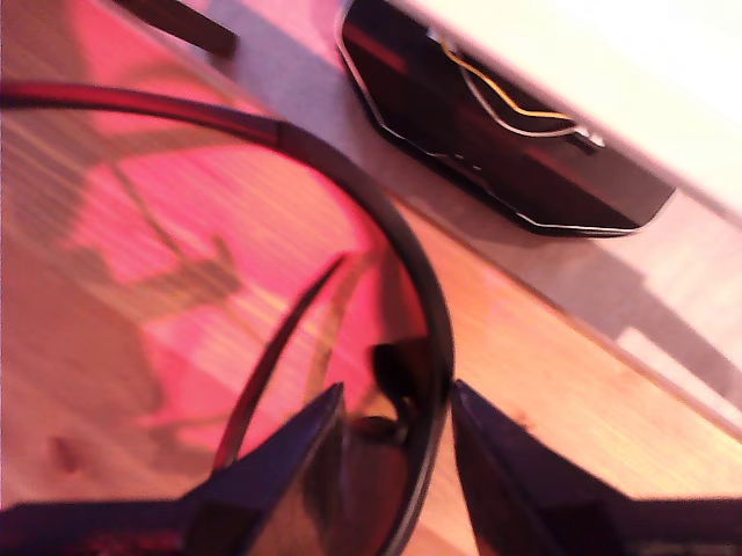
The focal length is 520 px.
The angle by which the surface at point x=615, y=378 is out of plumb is 90°.
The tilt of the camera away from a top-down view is 15°.
